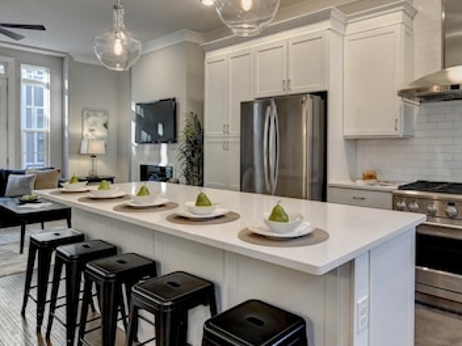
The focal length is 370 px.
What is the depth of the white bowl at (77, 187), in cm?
279.3
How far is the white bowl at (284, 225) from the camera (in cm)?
140.3
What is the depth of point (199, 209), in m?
1.776
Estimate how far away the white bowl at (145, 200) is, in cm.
212.1
